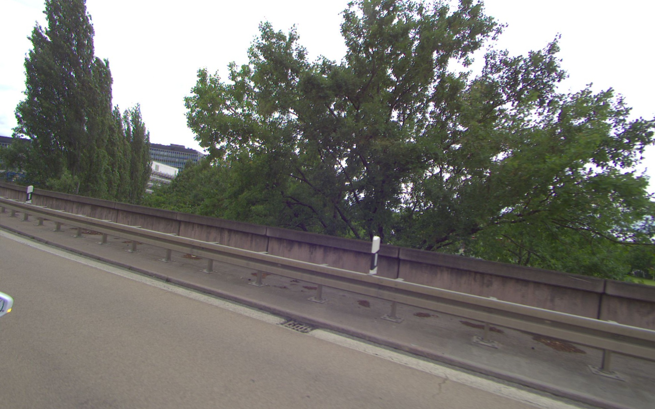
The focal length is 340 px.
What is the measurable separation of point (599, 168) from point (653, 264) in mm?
1915

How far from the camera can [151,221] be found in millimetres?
9616

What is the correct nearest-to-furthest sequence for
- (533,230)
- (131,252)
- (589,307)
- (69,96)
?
(589,307), (533,230), (131,252), (69,96)

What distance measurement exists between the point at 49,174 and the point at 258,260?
24.2m

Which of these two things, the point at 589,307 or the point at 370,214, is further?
the point at 370,214

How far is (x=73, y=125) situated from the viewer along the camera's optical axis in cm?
2286

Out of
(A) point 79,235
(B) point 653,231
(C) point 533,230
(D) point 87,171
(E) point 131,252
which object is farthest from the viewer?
(D) point 87,171

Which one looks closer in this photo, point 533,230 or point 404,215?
point 533,230

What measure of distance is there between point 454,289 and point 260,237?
13.9ft

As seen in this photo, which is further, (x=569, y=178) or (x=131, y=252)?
(x=131, y=252)

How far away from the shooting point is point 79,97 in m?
22.9

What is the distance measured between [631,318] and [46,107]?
95.0ft

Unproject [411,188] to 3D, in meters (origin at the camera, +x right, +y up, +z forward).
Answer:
(3.93, 1.15, 15.97)

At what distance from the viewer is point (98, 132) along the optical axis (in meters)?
25.2

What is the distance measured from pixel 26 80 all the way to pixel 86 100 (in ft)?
10.5

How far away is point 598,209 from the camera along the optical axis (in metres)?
5.46

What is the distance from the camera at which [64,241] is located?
8.78 m

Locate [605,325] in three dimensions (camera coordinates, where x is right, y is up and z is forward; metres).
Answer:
(3.99, -1.55, 4.86)

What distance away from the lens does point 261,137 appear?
9.27m

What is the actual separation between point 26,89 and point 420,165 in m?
26.5

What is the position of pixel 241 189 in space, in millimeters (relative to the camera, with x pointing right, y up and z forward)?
(-2372, 635, 9140)

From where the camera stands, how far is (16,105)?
2271cm

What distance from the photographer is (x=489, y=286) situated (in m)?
5.53
